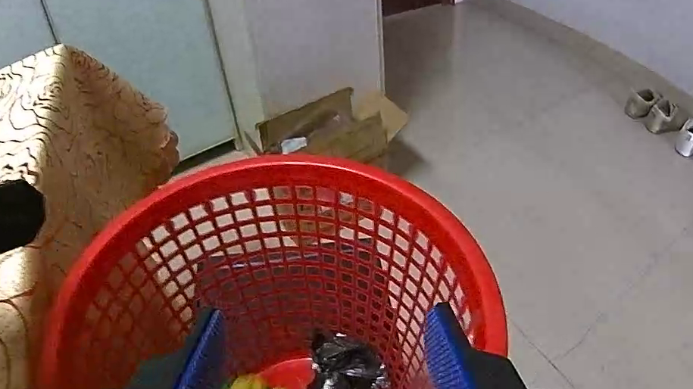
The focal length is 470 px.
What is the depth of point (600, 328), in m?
0.848
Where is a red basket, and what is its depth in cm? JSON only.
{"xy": [298, 247], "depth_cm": 28.8}
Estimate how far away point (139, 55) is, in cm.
105.2
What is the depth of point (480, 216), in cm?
111.8
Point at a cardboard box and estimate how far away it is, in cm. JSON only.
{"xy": [344, 127], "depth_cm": 102.3}
